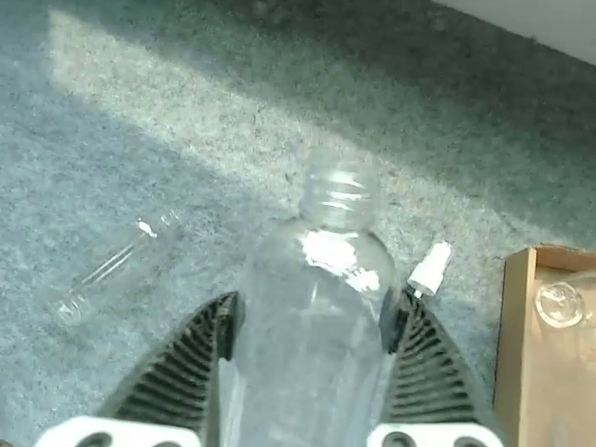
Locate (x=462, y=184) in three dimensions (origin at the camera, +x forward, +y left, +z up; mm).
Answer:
(354, -130, 33)

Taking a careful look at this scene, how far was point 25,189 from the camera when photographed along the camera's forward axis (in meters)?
0.35

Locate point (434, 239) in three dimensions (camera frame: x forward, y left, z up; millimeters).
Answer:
(341, -102, -13)

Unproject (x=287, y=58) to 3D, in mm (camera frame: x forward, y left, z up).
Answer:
(386, 20, 152)

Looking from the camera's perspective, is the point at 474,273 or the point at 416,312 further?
the point at 474,273

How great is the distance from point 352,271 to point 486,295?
249 millimetres

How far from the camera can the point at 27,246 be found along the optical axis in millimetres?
336

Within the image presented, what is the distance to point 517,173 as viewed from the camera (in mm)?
357

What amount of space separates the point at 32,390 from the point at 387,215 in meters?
0.30

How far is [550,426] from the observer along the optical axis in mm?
304

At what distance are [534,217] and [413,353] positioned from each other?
0.971 feet

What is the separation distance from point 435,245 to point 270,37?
0.791 ft

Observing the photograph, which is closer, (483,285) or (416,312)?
(416,312)

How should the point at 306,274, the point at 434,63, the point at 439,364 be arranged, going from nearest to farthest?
the point at 439,364, the point at 306,274, the point at 434,63

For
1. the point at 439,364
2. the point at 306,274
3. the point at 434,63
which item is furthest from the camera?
the point at 434,63

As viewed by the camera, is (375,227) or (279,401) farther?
(375,227)

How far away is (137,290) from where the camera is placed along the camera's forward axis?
0.33 m

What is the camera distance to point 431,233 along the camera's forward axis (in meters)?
0.34

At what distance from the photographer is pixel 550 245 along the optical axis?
0.980ft

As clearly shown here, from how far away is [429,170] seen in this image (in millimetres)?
358

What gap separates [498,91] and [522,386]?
0.816 feet

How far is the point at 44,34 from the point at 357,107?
29.9 cm

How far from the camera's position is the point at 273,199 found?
13.74 inches
